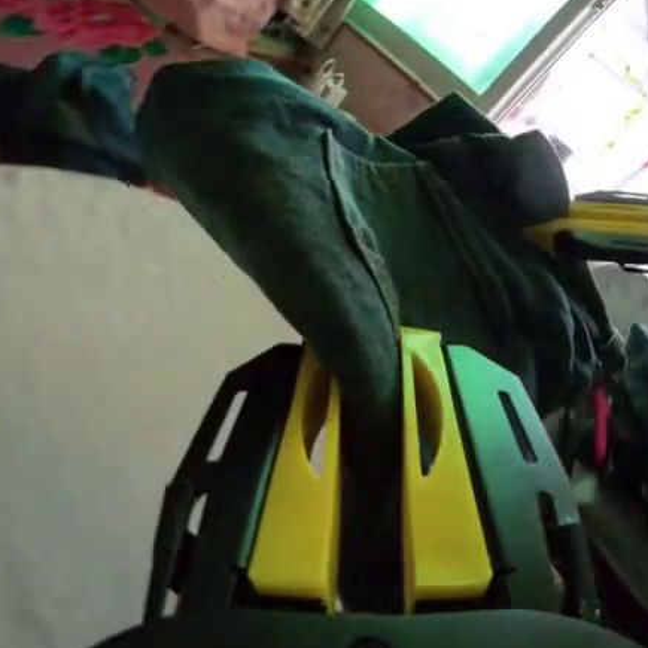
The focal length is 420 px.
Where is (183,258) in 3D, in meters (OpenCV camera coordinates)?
(-0.219, -0.102, 0.632)

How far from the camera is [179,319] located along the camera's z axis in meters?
0.562

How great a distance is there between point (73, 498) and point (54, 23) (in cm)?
152.7

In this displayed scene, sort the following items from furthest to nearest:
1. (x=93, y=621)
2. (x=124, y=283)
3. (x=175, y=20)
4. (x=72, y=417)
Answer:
(x=175, y=20) → (x=124, y=283) → (x=72, y=417) → (x=93, y=621)

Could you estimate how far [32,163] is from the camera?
1.890 ft

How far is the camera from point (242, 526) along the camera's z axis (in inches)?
2.77

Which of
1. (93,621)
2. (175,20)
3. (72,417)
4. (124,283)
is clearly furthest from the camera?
(175,20)

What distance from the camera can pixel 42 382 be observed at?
411mm

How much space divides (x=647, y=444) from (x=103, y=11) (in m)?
2.080

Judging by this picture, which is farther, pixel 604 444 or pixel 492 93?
pixel 492 93

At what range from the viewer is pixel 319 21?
5.248 ft

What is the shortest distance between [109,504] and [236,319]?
0.317 meters

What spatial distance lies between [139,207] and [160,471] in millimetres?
427

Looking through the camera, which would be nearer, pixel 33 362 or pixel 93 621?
pixel 93 621

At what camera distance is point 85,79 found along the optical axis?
657mm

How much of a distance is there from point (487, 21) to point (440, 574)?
187.3 centimetres

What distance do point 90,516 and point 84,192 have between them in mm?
484

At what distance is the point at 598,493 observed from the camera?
20.49 inches

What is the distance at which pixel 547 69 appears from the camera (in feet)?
4.150

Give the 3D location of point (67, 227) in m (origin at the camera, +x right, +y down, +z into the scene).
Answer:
(-0.377, -0.142, 0.546)

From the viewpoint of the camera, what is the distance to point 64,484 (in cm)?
36.4

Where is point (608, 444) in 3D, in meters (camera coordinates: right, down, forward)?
(0.433, 0.184, 0.528)
